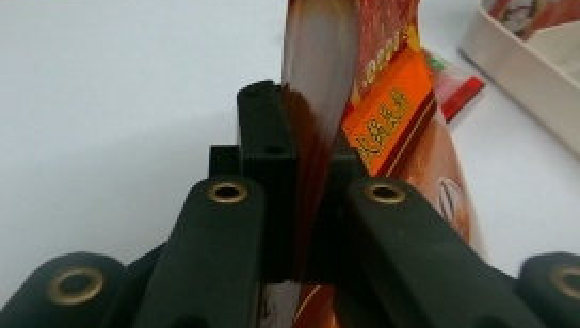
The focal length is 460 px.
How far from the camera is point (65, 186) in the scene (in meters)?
0.262

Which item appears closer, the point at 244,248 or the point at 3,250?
the point at 244,248

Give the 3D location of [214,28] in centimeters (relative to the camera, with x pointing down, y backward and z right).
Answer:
(-12.0, -39.9, -6.7)

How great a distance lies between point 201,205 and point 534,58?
0.413 metres

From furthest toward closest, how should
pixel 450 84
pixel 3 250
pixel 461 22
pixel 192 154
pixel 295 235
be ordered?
pixel 461 22 > pixel 450 84 > pixel 192 154 > pixel 3 250 > pixel 295 235

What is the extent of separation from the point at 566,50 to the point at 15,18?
1.699 ft

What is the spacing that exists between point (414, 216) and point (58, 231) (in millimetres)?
226

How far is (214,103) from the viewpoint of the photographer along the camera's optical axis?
0.341 m

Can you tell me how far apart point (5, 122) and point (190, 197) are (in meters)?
0.262

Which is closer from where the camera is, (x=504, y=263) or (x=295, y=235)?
(x=295, y=235)

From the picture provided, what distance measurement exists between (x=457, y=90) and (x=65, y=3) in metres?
0.344

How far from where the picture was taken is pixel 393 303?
0.205 ft

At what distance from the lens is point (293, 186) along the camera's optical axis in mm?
89

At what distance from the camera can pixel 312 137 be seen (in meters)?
0.085

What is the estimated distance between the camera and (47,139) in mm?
279

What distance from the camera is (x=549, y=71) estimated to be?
0.403 m

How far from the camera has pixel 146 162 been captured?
28.9 cm

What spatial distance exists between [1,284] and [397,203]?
220 mm

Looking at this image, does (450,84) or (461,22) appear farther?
(461,22)

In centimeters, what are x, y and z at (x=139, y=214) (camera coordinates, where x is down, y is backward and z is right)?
(2.9, -26.5, -8.8)

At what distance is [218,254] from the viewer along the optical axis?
0.064 meters

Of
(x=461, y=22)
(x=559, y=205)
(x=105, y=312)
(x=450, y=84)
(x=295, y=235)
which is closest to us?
(x=105, y=312)

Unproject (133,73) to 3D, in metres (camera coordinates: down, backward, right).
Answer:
(-0.068, -0.337, -0.118)
